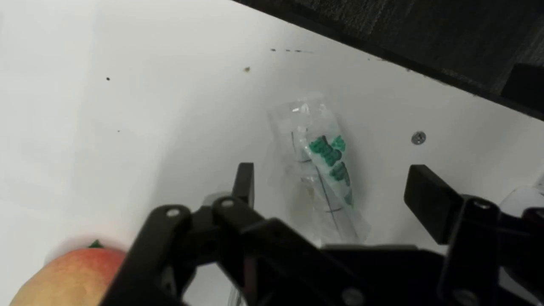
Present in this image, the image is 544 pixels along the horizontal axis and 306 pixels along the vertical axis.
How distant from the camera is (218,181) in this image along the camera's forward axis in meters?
0.192

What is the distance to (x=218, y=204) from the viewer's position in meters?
0.115

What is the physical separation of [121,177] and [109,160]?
1.3 cm

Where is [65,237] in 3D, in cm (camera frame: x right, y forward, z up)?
(-13.9, 20.9, -5.6)

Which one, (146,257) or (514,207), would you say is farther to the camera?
(514,207)

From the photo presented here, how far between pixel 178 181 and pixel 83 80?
0.076m

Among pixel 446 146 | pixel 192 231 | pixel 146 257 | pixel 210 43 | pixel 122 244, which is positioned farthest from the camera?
pixel 122 244

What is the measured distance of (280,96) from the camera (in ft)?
0.565

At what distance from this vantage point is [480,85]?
951 millimetres

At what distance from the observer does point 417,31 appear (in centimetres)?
88.9

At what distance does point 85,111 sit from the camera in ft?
0.577

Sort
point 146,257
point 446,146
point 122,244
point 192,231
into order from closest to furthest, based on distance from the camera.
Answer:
point 146,257 → point 192,231 → point 446,146 → point 122,244

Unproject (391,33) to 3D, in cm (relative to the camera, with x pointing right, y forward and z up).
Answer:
(33.8, 89.2, 34.7)

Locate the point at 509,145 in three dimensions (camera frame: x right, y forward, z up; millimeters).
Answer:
(139, 183, 6)

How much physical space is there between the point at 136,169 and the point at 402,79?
0.162 m

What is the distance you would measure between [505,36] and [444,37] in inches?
6.84

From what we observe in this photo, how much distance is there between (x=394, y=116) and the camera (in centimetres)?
17.7

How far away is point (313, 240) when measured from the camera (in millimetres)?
209

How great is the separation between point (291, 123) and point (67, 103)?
0.126 meters

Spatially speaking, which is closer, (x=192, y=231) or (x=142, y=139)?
(x=192, y=231)

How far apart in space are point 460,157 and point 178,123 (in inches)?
6.57

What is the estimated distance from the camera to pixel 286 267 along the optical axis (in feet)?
0.262

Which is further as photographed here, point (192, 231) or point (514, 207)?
point (514, 207)
